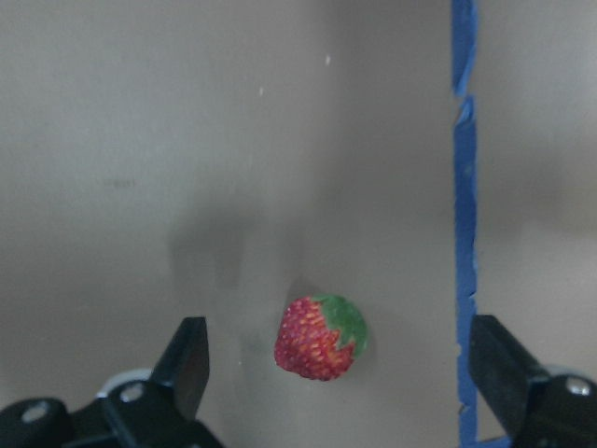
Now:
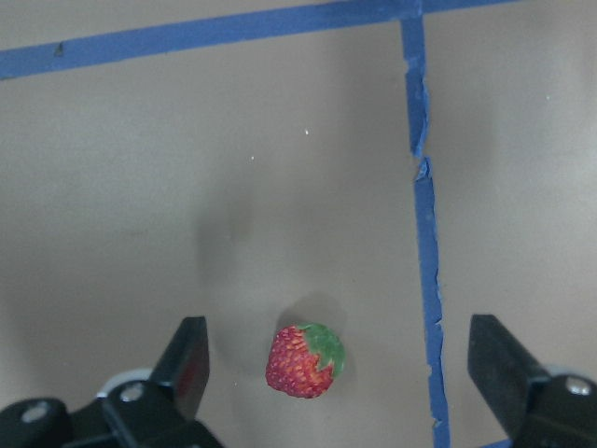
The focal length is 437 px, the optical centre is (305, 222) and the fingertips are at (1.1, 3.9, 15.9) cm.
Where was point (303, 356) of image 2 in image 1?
[320, 332]
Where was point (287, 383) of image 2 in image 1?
[301, 363]
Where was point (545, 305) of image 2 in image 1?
[593, 278]
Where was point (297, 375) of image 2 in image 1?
[313, 354]
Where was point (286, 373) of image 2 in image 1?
[300, 352]
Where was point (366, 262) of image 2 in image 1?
[392, 225]
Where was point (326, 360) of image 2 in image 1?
[347, 337]
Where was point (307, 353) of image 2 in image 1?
[324, 329]
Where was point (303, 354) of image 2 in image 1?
[320, 330]
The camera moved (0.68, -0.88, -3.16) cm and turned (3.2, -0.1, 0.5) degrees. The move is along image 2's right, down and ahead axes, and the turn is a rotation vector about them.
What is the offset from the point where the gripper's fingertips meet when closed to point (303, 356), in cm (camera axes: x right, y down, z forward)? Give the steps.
Same point in image 1: (320, 332)
Lens distortion: small
With the camera's turn undone = (320, 332) rotated by (-3.2, 0.1, -0.5) degrees = (322, 358)
Disparity in x = 322 - 303 = 19 px
Pixels from centre = 322 - 305 = 17 px
Depth = (focal length × move right - pixels from centre × move ahead) / disparity = (437 × 0.68 - 17 × (-3.16)) / 19 = (297.16 - (-53.72)) / 19 = 350.88 / 19 = 18.5 cm
Right of the camera = (x - centre x) × depth / focal length = (303 - 305) × 18.5 / 437 = -0.1 cm
Down from the camera = (y - centre y) × depth / focal length = (356 - 222) × 18.5 / 437 = 5.7 cm
Offset = (right, down, depth) - fingertips = (-0.1, 5.7, 18.5) - (1.1, 3.9, 15.9) = (-1.2, 1.8, 2.6) cm
Between the fingers? no
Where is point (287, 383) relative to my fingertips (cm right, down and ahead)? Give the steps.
Same point in image 1: (301, 363)
Lens distortion: small
With the camera's turn undone = (301, 363) rotated by (-3.2, 0.1, -0.5) degrees = (303, 390)
Disparity in x = 303 - 287 = 16 px
Pixels from centre = 303 - 305 = -2 px
Depth = (focal length × move right - pixels from centre × move ahead) / disparity = (437 × 0.68 - (-2) × (-3.16)) / 16 = (297.16 - 6.32) / 16 = 290.84 / 16 = 18.2 cm
Right of the camera = (x - centre x) × depth / focal length = (287 - 305) × 18.2 / 437 = -0.7 cm
Down from the camera = (y - centre y) × depth / focal length = (383 - 222) × 18.2 / 437 = 6.7 cm
Offset = (right, down, depth) - fingertips = (-0.7, 6.7, 18.2) - (1.1, 3.9, 15.9) = (-1.8, 2.8, 2.3) cm
Between the fingers? no
